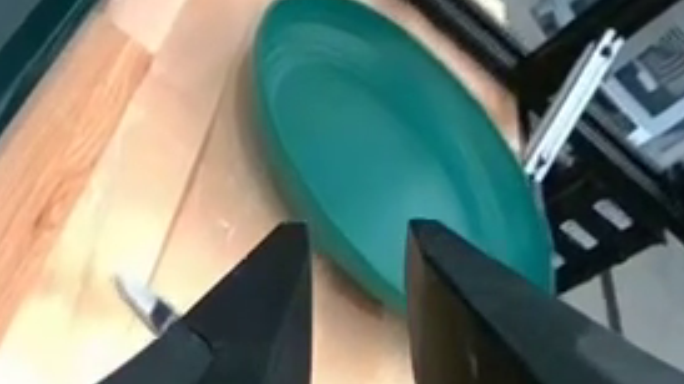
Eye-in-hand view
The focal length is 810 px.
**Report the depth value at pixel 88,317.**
13.0in or so.

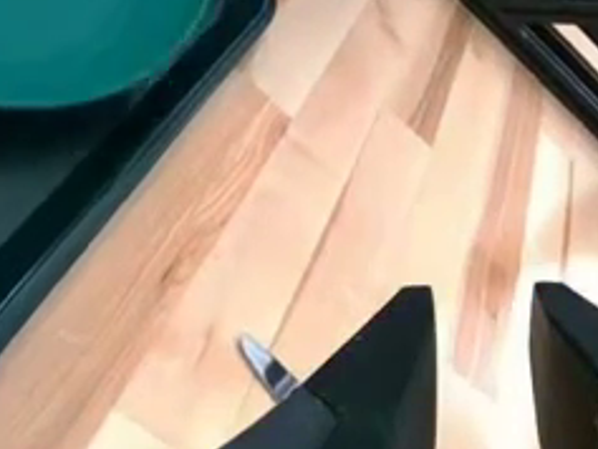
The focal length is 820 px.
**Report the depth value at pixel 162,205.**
14.6in or so.

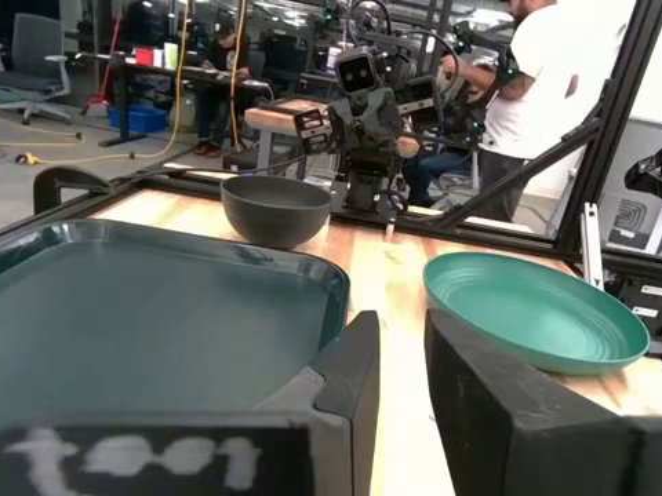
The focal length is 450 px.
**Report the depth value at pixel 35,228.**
20.5in or so.

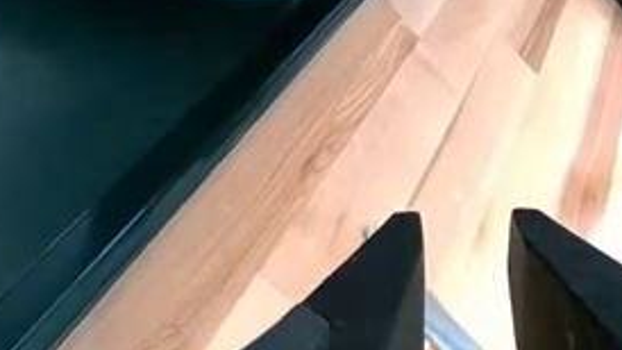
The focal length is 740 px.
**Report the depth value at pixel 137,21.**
12.6in or so.

